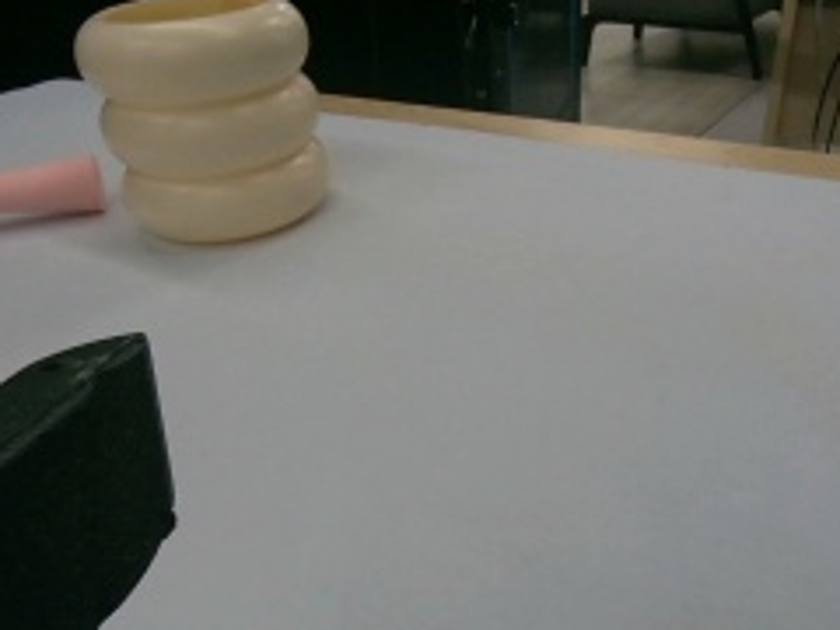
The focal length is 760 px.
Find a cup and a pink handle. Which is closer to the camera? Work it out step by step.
Cup: at (190, 57), depth ≈ 31.6 cm
Pink handle: at (54, 187), depth ≈ 39.1 cm
Compare the depths: 31.6 < 39.1
Closer: cup
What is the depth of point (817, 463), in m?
0.217
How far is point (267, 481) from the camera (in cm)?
22.6
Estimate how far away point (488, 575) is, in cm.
19.2
